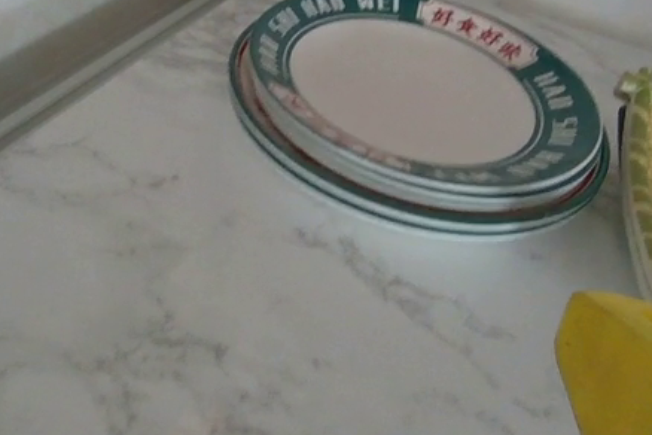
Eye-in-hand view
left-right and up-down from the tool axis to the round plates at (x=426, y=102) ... Right: 8.3 cm, down: 6.4 cm.
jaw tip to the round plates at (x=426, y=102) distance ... 23.5 cm.
